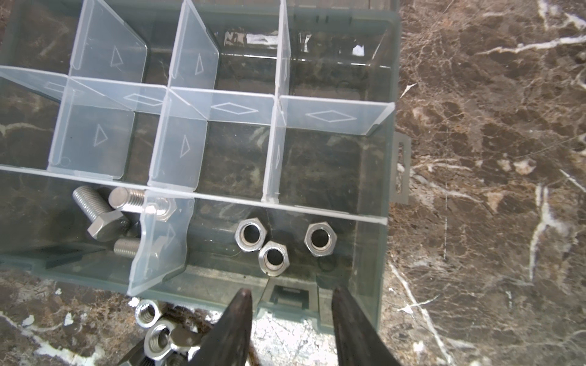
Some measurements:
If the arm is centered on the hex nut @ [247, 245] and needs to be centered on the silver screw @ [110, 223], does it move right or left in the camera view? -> left
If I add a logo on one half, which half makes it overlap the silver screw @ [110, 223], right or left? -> left
